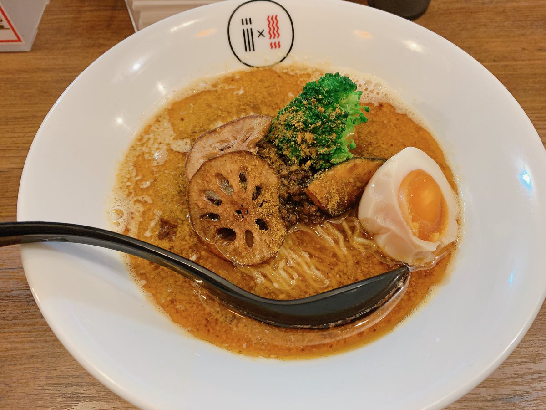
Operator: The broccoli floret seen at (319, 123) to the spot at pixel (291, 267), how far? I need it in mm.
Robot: 70 mm.
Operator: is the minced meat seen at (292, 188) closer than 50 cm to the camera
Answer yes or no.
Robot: Yes.
